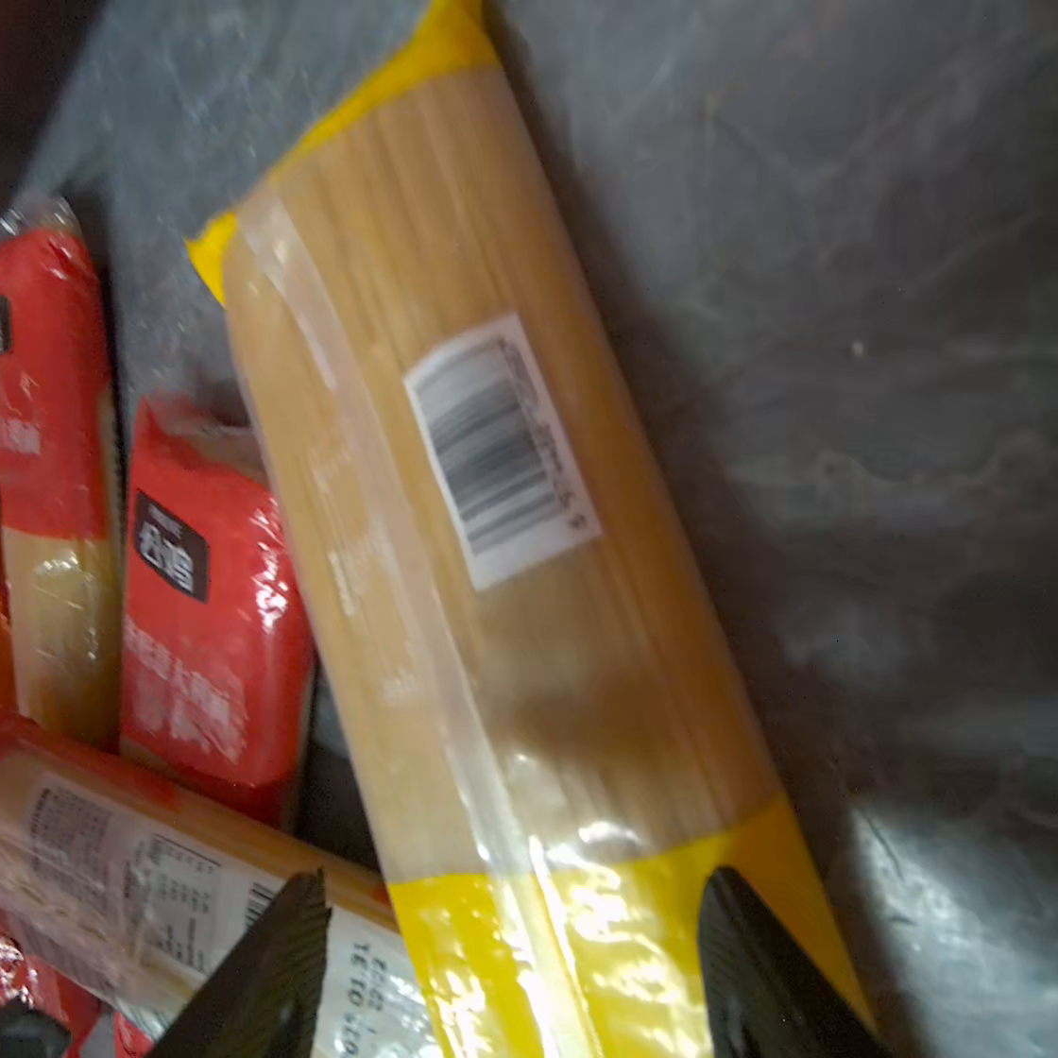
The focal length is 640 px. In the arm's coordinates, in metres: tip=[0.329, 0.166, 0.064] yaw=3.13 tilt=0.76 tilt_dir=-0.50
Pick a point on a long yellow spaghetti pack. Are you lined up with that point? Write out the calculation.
Long yellow spaghetti pack: at (490, 589)
Spot straight below the gripper: (569, 852)
Error right in the picture ≈ -0.017 m
Error up in the picture ≈ 0.041 m
Picture right, in the arm's axes = (cos(yaw), sin(yaw)) = (cos(3.13), sin(3.13)) = (-1.000, 0.012)
Picture up, in the arm's axes = (-sin(yaw), cos(yaw)) = (-0.012, -1.000)
Move = error right * picture right + error up * picture up = -0.017 * (-1.000, 0.012) + 0.041 * (-0.012, -1.000) = (0.017, -0.041) m
New position = tip + move = (0.329, 0.166) + (0.017, -0.041) = (0.346, 0.125) m
Distance to move = sqrt(0.017^2 + (-0.041)^2) = 0.044 m
Lined up (within 0.02 m)? 0.044 >= 0.02, so no
